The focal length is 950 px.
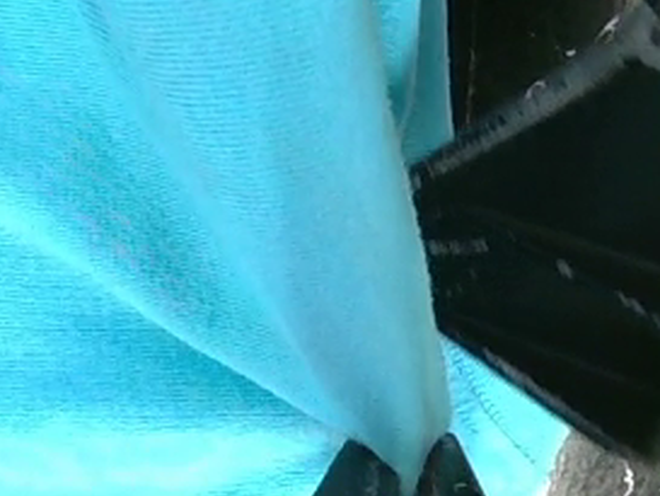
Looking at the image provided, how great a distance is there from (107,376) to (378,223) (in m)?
0.072

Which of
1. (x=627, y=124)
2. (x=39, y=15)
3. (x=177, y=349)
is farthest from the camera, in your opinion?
(x=177, y=349)

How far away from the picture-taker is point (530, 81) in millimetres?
195

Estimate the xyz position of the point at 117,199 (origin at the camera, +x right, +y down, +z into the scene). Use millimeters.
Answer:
(-36, -8, 168)

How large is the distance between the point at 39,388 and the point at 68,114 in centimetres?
5.4

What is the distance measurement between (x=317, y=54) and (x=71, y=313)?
7.2 centimetres

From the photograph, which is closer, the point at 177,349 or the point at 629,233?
the point at 629,233

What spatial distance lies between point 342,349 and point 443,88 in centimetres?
6.3

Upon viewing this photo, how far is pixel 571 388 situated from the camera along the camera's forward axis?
5.96 inches

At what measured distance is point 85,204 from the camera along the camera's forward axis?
0.552 ft

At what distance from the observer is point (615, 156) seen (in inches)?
5.48

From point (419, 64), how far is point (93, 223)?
0.214 feet

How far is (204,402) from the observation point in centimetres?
18.6

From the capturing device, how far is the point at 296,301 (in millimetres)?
147

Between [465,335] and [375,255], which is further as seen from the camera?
[465,335]

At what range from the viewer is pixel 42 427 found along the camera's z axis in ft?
0.610

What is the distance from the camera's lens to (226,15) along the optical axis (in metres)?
0.144

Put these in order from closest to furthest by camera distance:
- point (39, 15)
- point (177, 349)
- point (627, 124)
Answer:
point (627, 124)
point (39, 15)
point (177, 349)

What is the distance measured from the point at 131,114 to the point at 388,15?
0.154 feet

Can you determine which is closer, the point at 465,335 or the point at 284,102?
the point at 284,102

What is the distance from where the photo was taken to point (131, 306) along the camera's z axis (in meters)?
0.174

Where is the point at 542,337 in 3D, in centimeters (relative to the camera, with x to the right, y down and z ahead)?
(3.7, 1.5, 15.9)

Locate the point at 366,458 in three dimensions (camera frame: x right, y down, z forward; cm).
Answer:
(0.5, 2.8, 12.5)
